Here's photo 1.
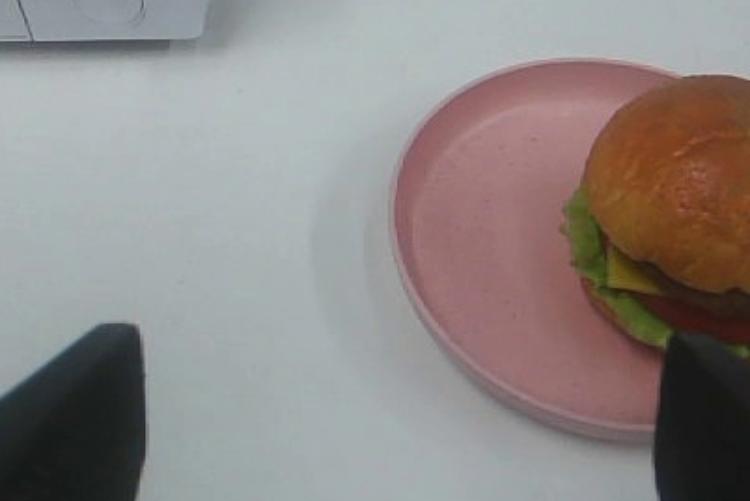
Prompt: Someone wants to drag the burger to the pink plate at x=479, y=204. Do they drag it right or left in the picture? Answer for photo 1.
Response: left

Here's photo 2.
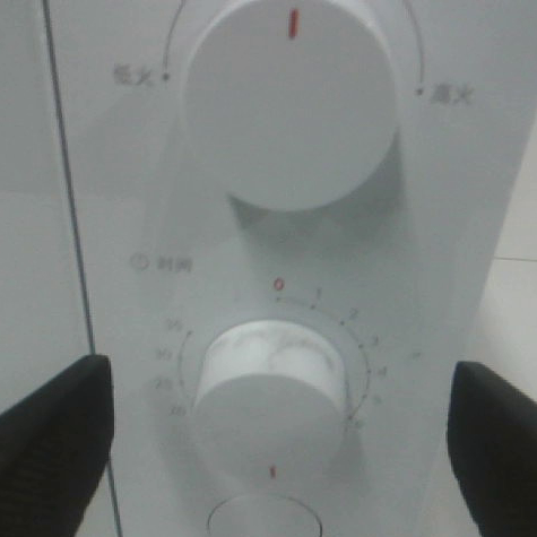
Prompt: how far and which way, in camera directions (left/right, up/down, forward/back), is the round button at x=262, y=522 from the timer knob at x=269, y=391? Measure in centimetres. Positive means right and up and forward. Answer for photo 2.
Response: (-0.4, -5.2, 5.1)

